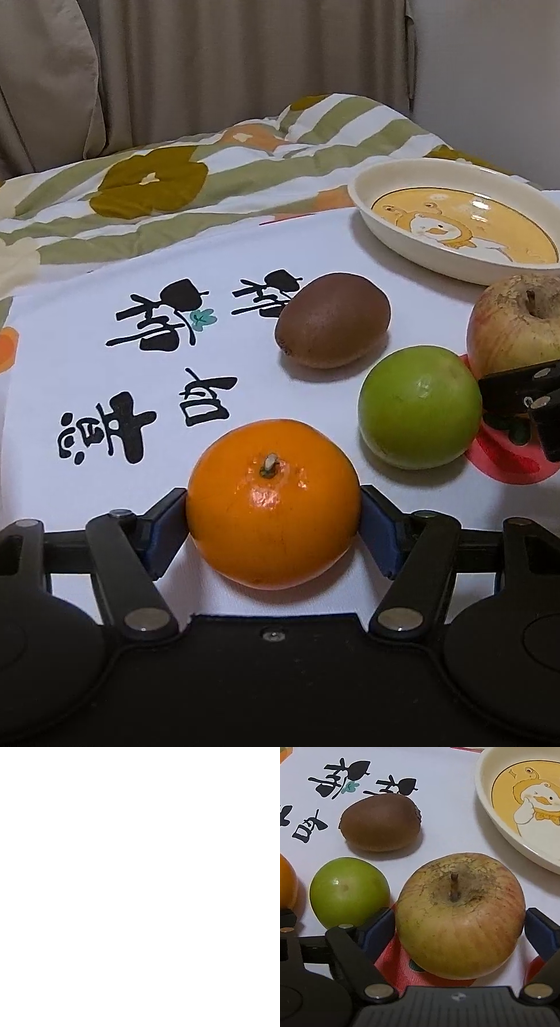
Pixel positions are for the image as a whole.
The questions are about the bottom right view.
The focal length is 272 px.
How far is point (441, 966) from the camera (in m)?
0.12
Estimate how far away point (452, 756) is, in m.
0.31
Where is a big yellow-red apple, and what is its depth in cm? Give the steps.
Position in the image: (460, 917)
Edges: (395, 916), (524, 916)
Apparent size = 524 - 395 = 129 px
Actual size ≈ 6.1 cm
Depth = focal length × actual size / apparent size = 272 × 6.1 / 129 = 12.9 cm
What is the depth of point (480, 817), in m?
0.25
